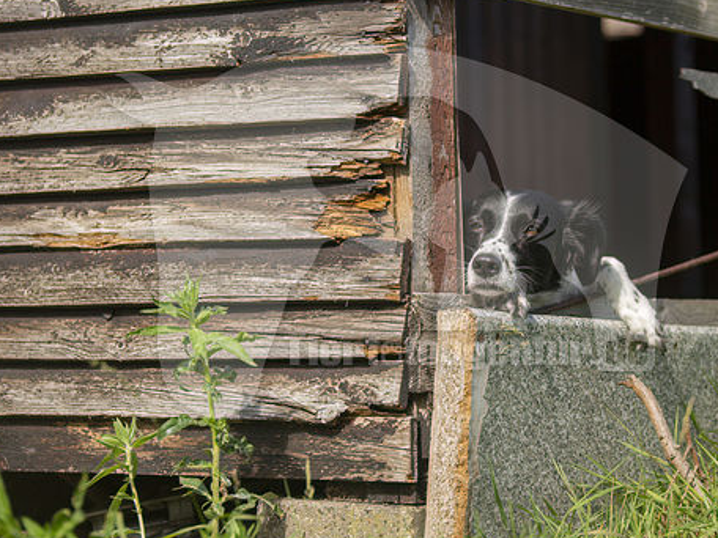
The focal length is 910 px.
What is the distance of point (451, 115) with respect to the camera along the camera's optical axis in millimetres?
2939

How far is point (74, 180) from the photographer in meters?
3.21

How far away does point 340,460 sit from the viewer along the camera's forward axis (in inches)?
113

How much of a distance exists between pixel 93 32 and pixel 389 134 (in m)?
1.17

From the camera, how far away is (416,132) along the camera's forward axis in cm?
284

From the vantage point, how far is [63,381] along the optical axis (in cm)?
324

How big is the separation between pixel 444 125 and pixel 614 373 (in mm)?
989

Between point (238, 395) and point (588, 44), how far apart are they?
17.8 feet

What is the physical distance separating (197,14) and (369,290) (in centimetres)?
112

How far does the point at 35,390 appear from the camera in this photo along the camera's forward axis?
3.27m

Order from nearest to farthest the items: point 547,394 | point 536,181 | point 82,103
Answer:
point 547,394 → point 82,103 → point 536,181

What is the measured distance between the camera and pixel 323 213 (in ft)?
9.54

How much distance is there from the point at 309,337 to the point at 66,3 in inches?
58.6

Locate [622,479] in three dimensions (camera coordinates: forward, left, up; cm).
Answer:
(293, -86, -69)

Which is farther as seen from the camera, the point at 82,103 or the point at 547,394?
the point at 82,103

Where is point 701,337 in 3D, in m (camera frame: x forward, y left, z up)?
(3.31, -1.27, -0.25)

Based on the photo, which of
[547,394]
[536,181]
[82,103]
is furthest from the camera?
[536,181]

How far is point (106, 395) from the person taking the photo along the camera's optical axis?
3.17m

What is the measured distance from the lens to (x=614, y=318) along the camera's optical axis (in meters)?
3.40

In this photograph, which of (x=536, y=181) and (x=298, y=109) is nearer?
(x=298, y=109)

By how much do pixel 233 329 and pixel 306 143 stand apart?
0.65m

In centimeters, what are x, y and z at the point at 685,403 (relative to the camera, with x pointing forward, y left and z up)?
(320, -117, -48)

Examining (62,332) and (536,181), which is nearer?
(62,332)
